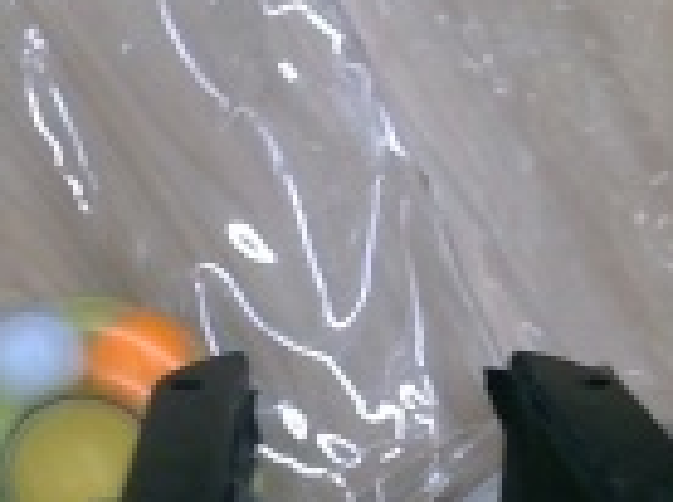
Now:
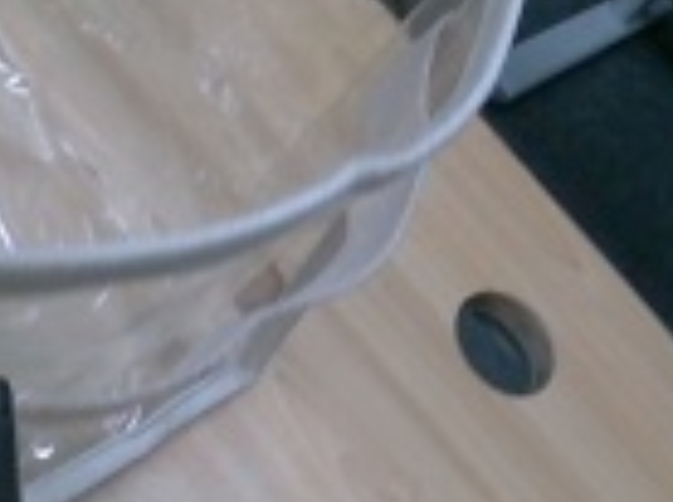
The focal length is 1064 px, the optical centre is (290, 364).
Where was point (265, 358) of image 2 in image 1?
hidden
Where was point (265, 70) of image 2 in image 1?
[664, 40]
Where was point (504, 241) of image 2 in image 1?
out of view
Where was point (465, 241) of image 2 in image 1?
out of view
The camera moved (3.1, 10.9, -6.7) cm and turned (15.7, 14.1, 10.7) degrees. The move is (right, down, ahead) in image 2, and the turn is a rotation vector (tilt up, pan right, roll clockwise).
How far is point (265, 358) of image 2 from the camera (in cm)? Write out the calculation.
Same point in image 1: hidden, so can't triangulate
Depth by eye ≈ 39.1 cm
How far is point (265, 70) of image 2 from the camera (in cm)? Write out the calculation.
Same point in image 1: (664, 40)
Lens distortion: small
Without the rotation = (664, 40) rotated by (-15.7, -14.1, -10.7) degrees = (344, 315)
Shift in y = 315 - 70 = 245 px
Pixels from centre = 315 - 364 = -49 px
Depth = (focal length * move down - pixels from centre * move ahead) / shift = (1064 * 10.9 - (-49) * (-6.7)) / 245 = (11597.6 - 328.3) / 245 = 11269.3 / 245 = 46.0 cm
